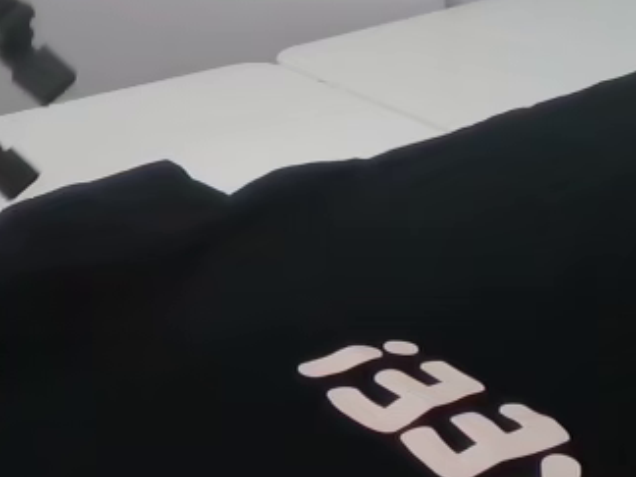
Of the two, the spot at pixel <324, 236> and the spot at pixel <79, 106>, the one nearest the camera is the spot at pixel <324, 236>.
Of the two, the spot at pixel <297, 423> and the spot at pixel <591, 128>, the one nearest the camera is the spot at pixel <297, 423>.
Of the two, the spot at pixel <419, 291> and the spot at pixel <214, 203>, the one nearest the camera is the spot at pixel <419, 291>.
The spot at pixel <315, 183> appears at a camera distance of 631 mm.
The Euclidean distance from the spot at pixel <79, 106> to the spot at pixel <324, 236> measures 306 mm.
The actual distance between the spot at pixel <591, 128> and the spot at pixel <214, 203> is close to 231 mm.
